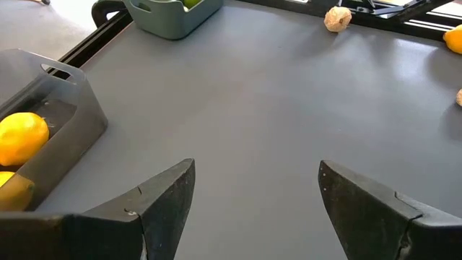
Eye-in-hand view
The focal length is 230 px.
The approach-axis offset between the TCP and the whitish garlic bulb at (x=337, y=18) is 0.372 meters.
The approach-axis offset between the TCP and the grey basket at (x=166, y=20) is 0.340 meters.
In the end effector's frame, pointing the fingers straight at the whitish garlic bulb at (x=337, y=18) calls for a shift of 0.178 meters right and 0.107 meters up.
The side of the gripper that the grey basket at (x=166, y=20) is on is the left.
